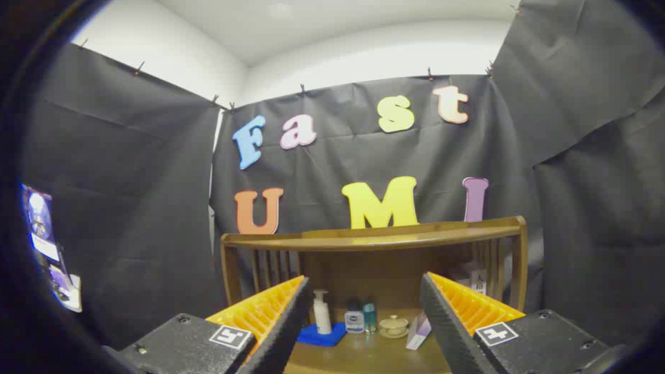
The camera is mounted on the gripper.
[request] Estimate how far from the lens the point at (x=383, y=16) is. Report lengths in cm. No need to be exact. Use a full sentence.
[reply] The point at (x=383, y=16) lies at roughly 165 cm from the camera.
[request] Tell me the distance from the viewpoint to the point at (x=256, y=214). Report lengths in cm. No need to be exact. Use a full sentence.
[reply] Looking through the camera, the point at (x=256, y=214) is about 120 cm away.
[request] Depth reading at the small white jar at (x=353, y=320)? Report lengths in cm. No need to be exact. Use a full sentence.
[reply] The small white jar at (x=353, y=320) appears at a camera distance of 58 cm.
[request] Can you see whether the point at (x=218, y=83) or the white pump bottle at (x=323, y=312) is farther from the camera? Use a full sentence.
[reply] Comparing the white pump bottle at (x=323, y=312) and the point at (x=218, y=83), the more distant object is the point at (x=218, y=83).
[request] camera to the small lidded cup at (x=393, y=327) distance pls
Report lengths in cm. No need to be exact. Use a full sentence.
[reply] The small lidded cup at (x=393, y=327) has a depth from the camera of 51 cm.
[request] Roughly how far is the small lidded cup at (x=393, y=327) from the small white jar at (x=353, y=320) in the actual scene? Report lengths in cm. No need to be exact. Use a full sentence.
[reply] The estimated distance from the small white jar at (x=353, y=320) to the small lidded cup at (x=393, y=327) is 13 cm.
